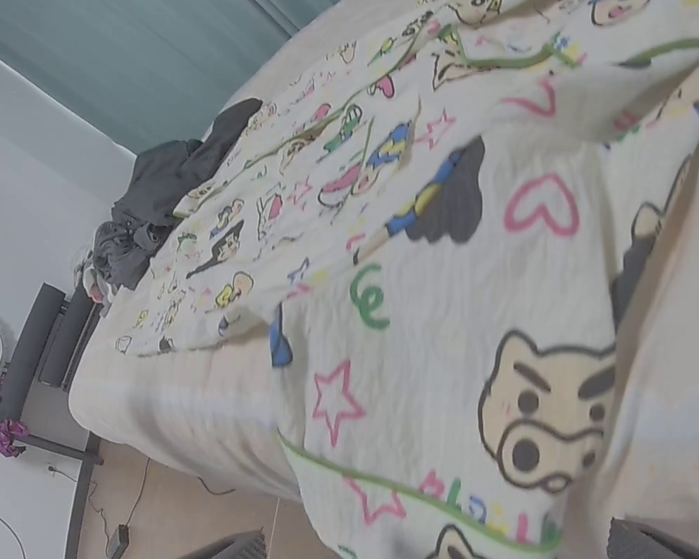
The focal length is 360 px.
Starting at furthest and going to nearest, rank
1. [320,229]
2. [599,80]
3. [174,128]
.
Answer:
[174,128]
[320,229]
[599,80]

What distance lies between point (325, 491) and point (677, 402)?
0.383 ft

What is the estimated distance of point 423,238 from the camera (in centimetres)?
11.5

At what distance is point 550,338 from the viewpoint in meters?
0.08

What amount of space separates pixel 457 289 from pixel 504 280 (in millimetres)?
14

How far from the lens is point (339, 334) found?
128 millimetres

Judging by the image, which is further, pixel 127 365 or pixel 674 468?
pixel 127 365

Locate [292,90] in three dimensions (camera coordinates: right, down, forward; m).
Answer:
(-0.086, -0.267, 0.508)

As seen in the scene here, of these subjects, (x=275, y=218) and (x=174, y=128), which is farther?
(x=174, y=128)

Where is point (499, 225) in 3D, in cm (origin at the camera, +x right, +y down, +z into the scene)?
(4.1, -1.6, 9.8)

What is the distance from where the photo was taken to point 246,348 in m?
0.20

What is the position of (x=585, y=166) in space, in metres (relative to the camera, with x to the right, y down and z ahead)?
(0.065, -0.036, 0.091)

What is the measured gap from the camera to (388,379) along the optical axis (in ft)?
0.36

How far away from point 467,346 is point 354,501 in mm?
67

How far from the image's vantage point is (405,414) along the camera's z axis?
3.98 inches

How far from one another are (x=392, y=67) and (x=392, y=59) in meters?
0.03

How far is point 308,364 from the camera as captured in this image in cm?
13.3

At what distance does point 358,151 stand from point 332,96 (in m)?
0.16

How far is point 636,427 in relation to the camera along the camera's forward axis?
6.1 cm

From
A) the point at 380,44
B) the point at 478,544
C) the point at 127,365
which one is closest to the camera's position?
the point at 478,544

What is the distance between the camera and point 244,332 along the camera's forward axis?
0.21 metres

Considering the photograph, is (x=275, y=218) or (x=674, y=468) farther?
(x=275, y=218)

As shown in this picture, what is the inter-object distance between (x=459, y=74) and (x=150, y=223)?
60.7 cm
